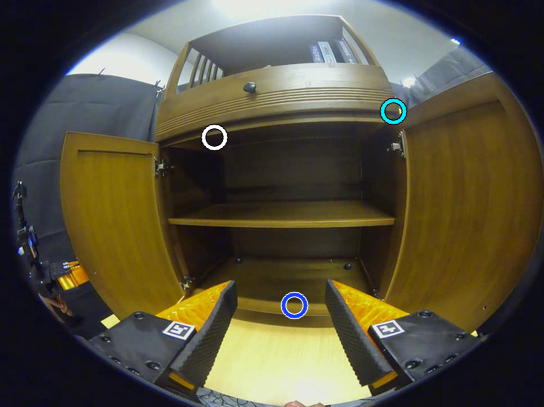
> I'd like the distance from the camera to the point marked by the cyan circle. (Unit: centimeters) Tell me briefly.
24.7 cm from the camera.
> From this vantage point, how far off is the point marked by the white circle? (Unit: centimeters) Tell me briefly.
Roughly 39.2 cm from the viewpoint.
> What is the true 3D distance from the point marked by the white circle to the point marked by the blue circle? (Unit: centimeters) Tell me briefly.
Straight line: 54.8 cm.
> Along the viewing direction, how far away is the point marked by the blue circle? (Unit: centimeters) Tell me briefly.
Around 43.9 cm.
